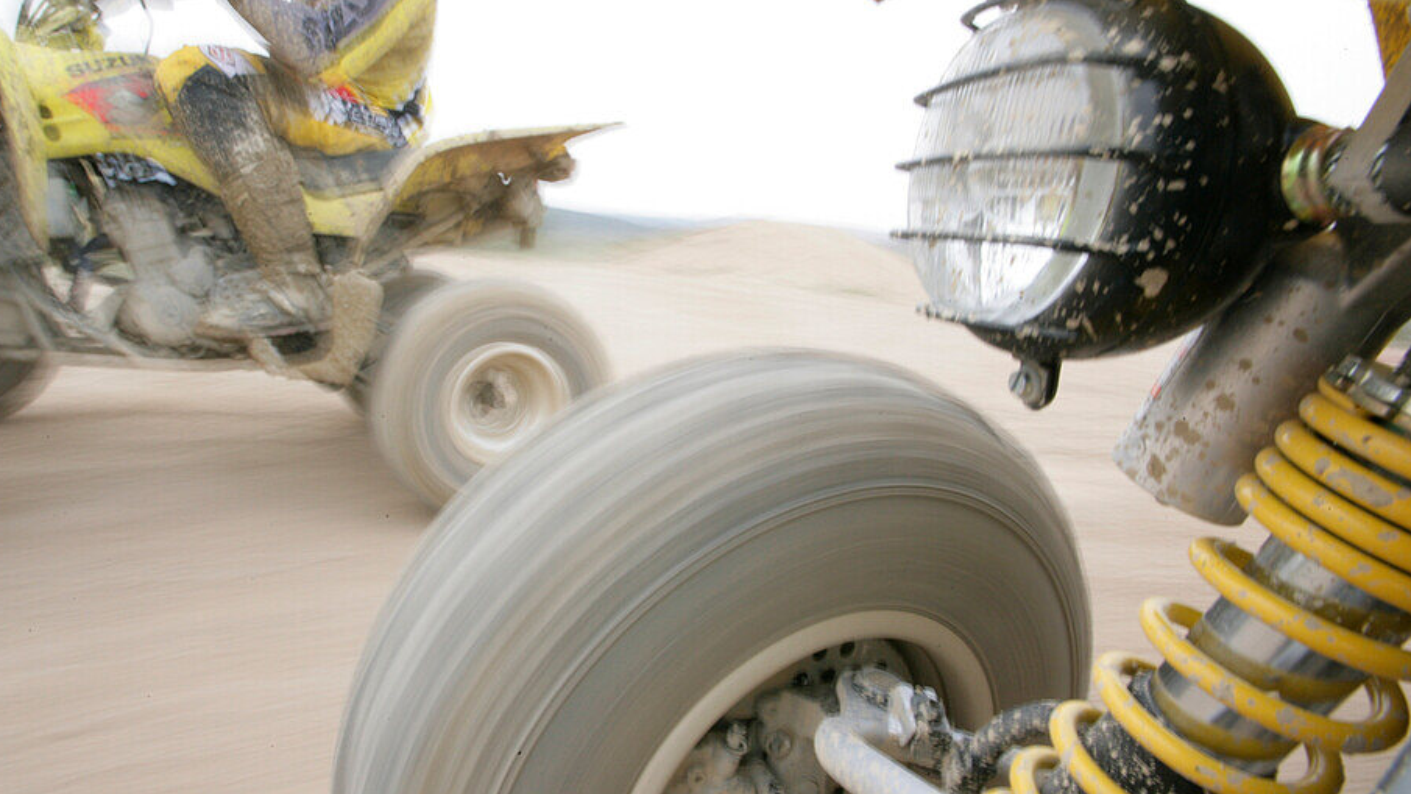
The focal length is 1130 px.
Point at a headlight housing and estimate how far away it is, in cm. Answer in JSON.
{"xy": [1096, 172], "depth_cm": 50.1}
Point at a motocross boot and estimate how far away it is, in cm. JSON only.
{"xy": [254, 212], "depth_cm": 180.0}
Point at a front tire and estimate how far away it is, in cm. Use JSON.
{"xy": [694, 616], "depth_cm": 63.1}
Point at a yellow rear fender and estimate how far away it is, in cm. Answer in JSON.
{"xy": [468, 177], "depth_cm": 196.9}
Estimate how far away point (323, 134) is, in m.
1.880
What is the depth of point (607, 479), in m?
0.672
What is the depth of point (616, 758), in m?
0.633
